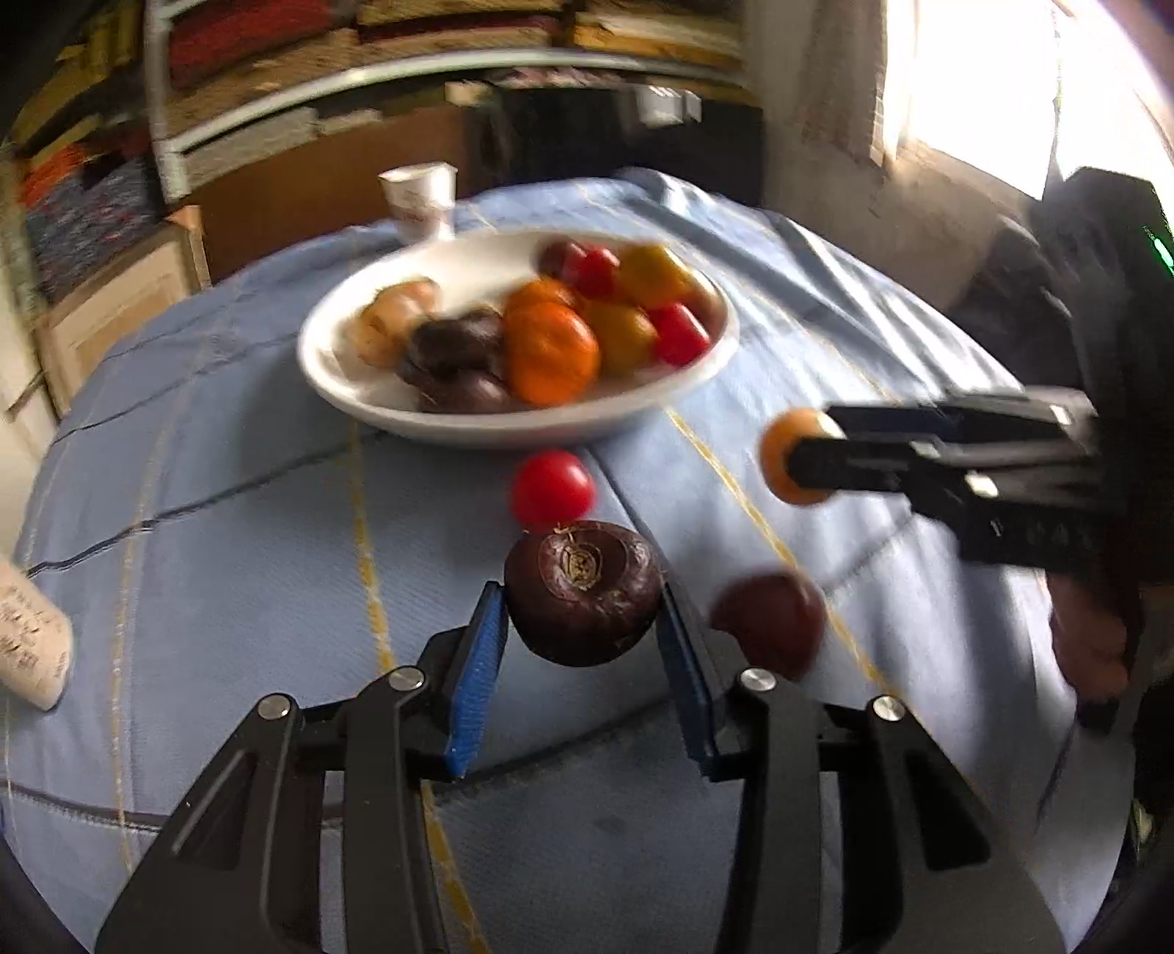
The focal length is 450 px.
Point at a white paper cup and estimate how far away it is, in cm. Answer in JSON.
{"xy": [422, 194], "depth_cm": 36.5}
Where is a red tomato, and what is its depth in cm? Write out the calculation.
Pixel: (552, 492)
Endpoints: (510, 500), (591, 477)
Size in the image = √((591 − 510)² + (500 − 477)²) = 84 px
Real size ≈ 3.1 cm
Distance = focal length × real size / size in the image = 450 × 3.1 / 84 = 16.6 cm
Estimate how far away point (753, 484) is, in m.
0.197
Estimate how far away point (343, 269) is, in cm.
38.2
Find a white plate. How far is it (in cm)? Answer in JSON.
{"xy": [478, 266], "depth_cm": 32.3}
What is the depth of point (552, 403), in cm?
21.0
